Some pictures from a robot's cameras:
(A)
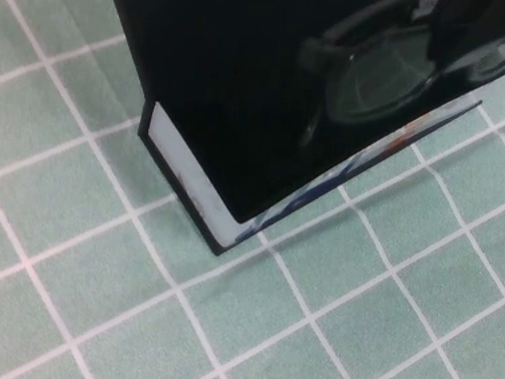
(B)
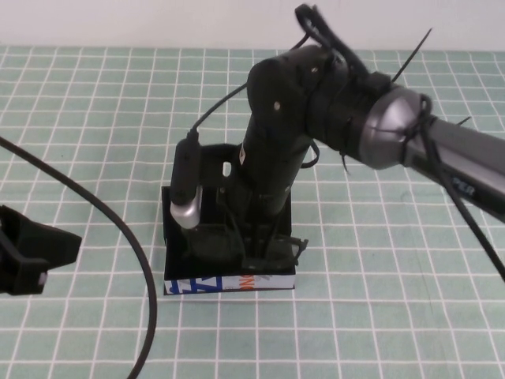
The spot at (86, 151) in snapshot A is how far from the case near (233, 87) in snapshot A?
7 cm
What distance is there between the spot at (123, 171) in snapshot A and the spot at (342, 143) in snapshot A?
10 cm
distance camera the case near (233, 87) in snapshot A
33 cm
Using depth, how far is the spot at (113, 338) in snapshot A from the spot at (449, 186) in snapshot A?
17 cm
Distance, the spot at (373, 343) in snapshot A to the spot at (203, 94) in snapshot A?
13 cm
